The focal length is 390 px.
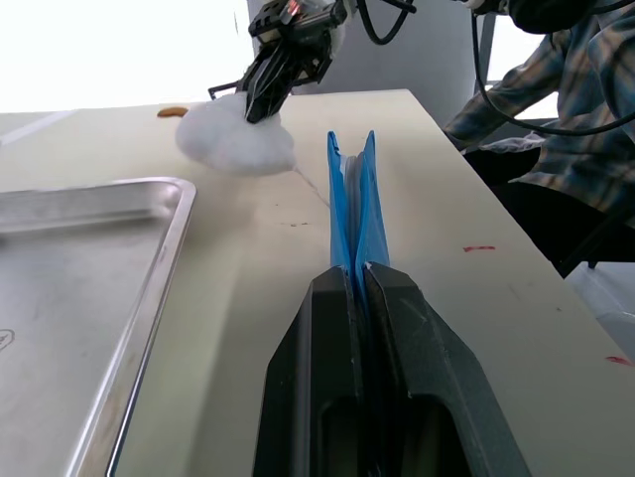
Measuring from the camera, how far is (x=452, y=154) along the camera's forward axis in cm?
38.5

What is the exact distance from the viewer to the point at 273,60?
11.97 inches

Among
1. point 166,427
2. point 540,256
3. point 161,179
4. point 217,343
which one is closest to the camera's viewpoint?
point 166,427

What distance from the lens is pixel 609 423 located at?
0.478 ft

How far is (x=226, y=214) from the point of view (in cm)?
30.7

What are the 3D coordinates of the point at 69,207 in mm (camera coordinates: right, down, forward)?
(-206, -26, 322)

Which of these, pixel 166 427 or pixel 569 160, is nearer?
pixel 166 427

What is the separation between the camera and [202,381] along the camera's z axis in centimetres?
17.5

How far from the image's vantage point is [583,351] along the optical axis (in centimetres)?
17.5

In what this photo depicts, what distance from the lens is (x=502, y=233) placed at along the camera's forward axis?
10.30 inches

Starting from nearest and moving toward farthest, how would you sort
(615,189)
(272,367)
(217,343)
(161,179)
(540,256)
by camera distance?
(272,367) → (217,343) → (540,256) → (161,179) → (615,189)

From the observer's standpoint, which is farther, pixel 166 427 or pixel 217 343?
pixel 217 343

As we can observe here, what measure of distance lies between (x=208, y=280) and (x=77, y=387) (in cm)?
8.5

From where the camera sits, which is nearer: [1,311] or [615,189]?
[1,311]

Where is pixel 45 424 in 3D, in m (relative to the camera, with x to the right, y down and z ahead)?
(-0.116, 0.079, 0.164)

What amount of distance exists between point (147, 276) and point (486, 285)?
0.670ft

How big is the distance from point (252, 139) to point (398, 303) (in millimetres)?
263

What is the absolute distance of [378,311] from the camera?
0.238ft

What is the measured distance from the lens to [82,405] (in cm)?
16.9

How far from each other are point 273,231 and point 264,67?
0.132 metres

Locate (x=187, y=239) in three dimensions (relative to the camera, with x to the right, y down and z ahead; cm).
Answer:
(-9.4, 0.1, 27.9)

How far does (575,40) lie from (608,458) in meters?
0.889

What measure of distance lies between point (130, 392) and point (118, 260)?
139mm
